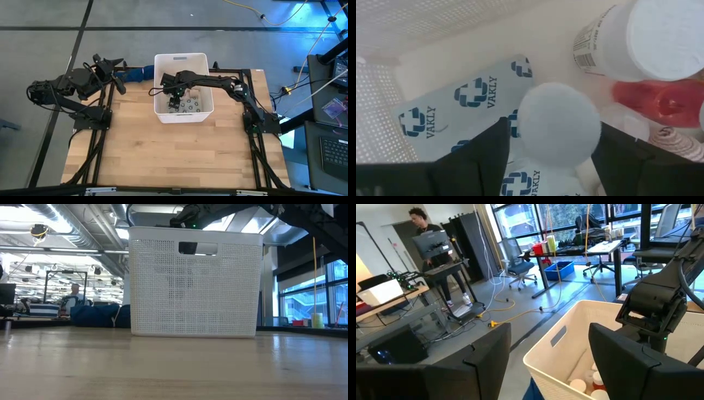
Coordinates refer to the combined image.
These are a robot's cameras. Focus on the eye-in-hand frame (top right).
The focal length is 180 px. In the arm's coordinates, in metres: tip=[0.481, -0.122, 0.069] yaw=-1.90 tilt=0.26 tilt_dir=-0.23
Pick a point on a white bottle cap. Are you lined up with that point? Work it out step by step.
White bottle cap: at (535, 128)
Going straight down, the gripper lands at: (546, 127)
Error right in the picture ≈ -0.007 m
Error up in the picture ≈ 0.009 m
Picture right, in the arm's axes = (cos(yaw), sin(yaw)) = (cos(-1.90), sin(-1.90)) = (-0.323, -0.946)
Picture up, in the arm's axes = (-sin(yaw), cos(yaw)) = (0.946, -0.323)
Move = error right × picture right + error up × picture up = -0.007 × (-0.323, -0.946) + 0.009 × (0.946, -0.323) = (0.011, 0.004) m
Goal = tip + move = (0.481, -0.122) + (0.011, 0.004) = (0.492, -0.118) m
Length of the move = √(0.011² + 0.004²) = 0.012 m
Lined up (within 0.02 m)? 0.012 < 0.02, so yes
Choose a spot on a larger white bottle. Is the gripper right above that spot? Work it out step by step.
Larger white bottle: at (650, 37)
Going straight down, the gripper lands at: (546, 127)
Error right in the picture ≈ 0.044 m
Error up in the picture ≈ 0.048 m
Picture right, in the arm's axes = (cos(yaw), sin(yaw)) = (cos(-1.90), sin(-1.90)) = (-0.323, -0.946)
Picture up, in the arm's axes = (-sin(yaw), cos(yaw)) = (0.946, -0.323)
Move = error right × picture right + error up × picture up = 0.044 × (-0.323, -0.946) + 0.048 × (0.946, -0.323) = (0.031, -0.057) m
Goal = tip + move = (0.481, -0.122) + (0.031, -0.057) = (0.512, -0.179) m
Length of the move = √(0.031² + (-0.057)²) = 0.065 m
Lined up (within 0.02 m)? 0.065 ≥ 0.02, so no
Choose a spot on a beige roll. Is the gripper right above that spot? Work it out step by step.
Beige roll: at (677, 142)
Going straight down, the gripper lands at: (546, 127)
Error right in the picture ≈ 0.115 m
Error up in the picture ≈ -0.025 m
Picture right, in the arm's axes = (cos(yaw), sin(yaw)) = (cos(-1.90), sin(-1.90)) = (-0.323, -0.946)
Picture up, in the arm's axes = (-sin(yaw), cos(yaw)) = (0.946, -0.323)
Move = error right × picture right + error up × picture up = 0.115 × (-0.323, -0.946) + (-0.025) × (0.946, -0.323) = (-0.061, -0.101) m
Goal = tip + move = (0.481, -0.122) + (-0.061, -0.101) = (0.420, -0.223) m
Length of the move = √((-0.061)² + (-0.101)²) = 0.118 m
Lined up (within 0.02 m)? 0.118 ≥ 0.02, so no
